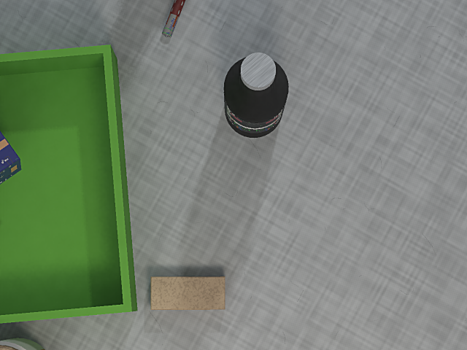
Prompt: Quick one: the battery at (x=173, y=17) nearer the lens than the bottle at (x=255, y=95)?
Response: No.

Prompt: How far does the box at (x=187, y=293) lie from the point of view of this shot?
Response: 4.2 feet.

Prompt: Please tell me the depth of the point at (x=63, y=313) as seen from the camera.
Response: 4.0 feet.

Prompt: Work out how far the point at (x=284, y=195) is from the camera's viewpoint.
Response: 4.3 feet.

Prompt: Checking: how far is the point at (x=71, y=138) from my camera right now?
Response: 4.3 feet.

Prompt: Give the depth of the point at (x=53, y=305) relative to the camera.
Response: 4.3 feet.

